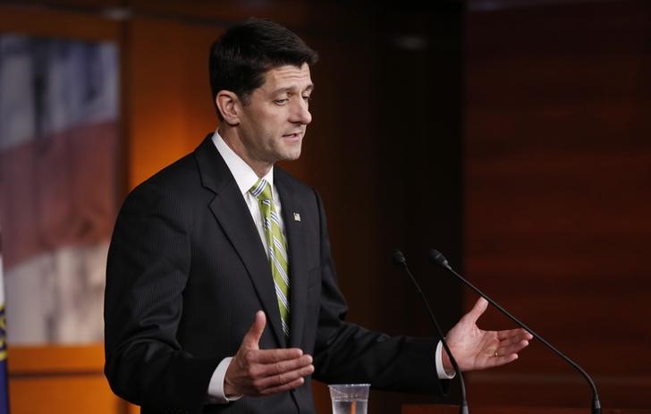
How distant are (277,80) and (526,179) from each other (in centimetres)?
533

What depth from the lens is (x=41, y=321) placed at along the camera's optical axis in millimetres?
10289

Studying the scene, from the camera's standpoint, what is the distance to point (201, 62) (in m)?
10.9

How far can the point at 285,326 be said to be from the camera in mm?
5223

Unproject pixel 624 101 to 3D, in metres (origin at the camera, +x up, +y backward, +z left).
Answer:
(0.50, -10.16, -1.43)

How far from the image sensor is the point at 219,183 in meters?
5.21

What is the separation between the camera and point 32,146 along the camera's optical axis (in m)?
10.3

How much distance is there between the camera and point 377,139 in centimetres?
1189

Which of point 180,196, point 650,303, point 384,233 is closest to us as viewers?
point 180,196

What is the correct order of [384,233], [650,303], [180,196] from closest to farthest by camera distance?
[180,196]
[650,303]
[384,233]

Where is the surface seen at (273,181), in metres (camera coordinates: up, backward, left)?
(0.07, -5.58, 0.14)

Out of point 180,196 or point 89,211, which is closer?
point 180,196

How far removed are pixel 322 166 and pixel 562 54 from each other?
5.86 ft

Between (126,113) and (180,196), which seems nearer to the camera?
(180,196)

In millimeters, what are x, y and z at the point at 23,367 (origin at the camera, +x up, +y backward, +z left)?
(-772, -10227, 1448)

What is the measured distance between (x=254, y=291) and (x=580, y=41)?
5.54m

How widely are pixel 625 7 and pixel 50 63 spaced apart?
2788 mm

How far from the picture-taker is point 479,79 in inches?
420

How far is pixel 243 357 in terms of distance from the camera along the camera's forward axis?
4215 millimetres

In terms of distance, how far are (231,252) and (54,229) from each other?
543cm

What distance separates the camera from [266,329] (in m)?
5.09

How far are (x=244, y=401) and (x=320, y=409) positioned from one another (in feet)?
20.8
